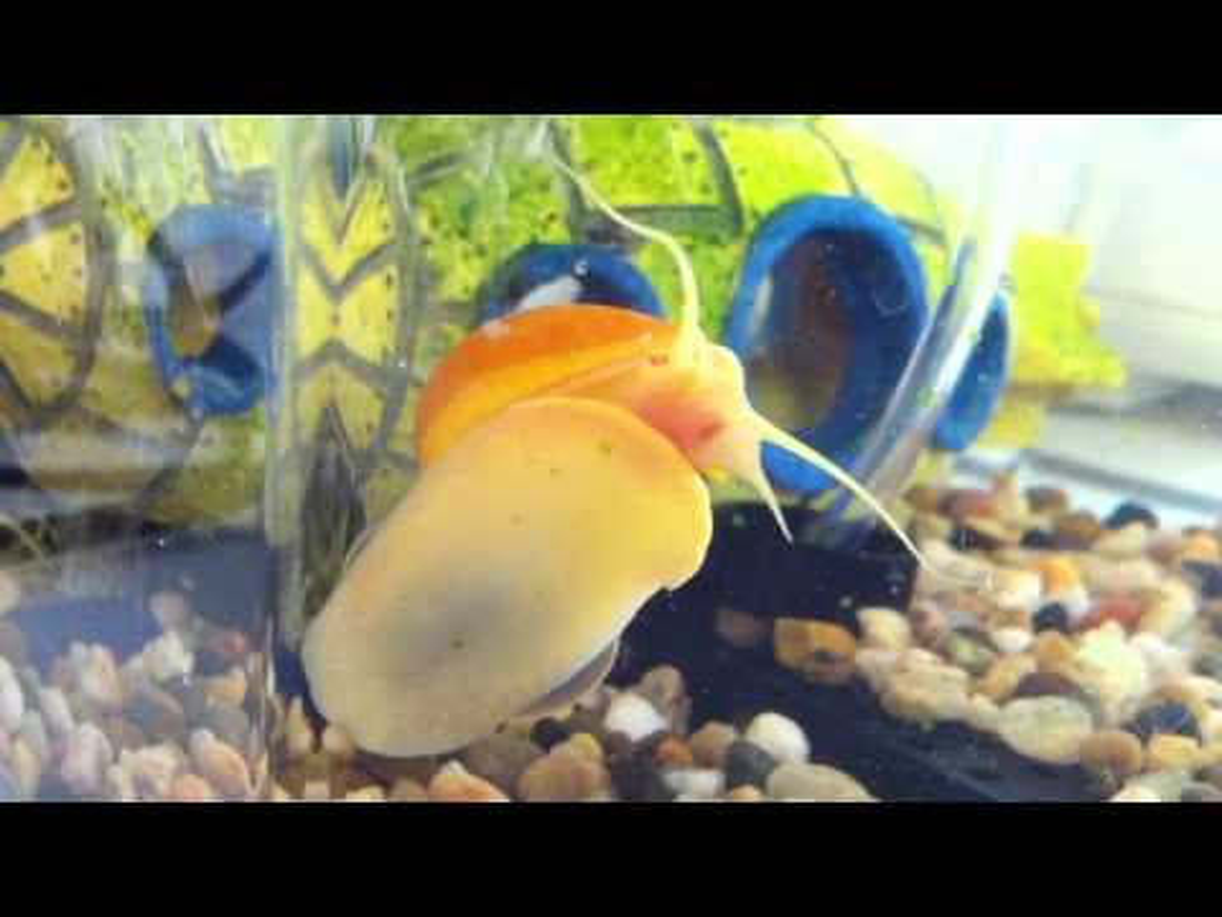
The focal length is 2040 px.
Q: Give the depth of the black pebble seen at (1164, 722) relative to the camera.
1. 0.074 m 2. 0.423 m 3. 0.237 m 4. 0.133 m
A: 3
